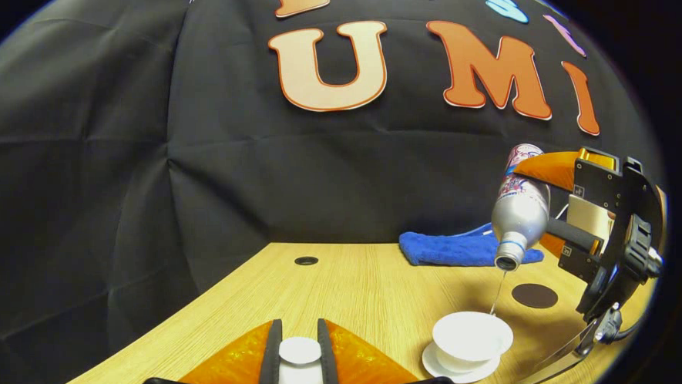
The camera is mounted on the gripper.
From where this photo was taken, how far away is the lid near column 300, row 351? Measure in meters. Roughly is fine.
~0.09 meters.

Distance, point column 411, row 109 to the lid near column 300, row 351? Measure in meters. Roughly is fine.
~0.61 meters.

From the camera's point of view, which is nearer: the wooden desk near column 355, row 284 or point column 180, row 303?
The wooden desk near column 355, row 284.

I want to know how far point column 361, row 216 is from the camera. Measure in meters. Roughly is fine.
~0.65 meters.

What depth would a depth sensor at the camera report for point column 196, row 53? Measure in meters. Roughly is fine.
~0.54 meters.

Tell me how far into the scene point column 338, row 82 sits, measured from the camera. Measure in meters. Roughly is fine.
~0.58 meters.

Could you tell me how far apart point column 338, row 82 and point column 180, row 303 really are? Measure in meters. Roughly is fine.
~0.81 meters.

